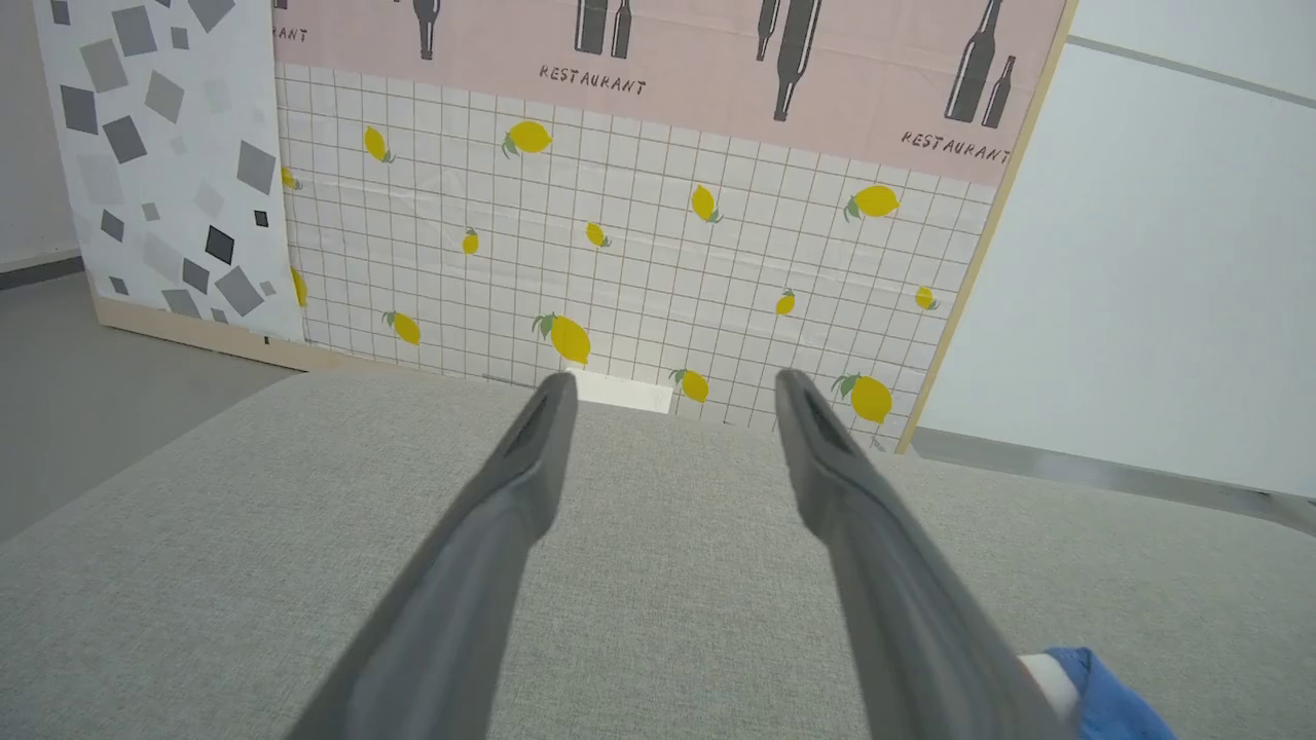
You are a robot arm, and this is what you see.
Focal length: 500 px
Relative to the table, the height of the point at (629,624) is 0.0cm.
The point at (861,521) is 18.1cm above the table.
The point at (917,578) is 18.1cm above the table.
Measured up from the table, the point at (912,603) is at 18.0cm.
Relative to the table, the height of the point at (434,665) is 16.6cm.
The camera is 22.4cm above the table.
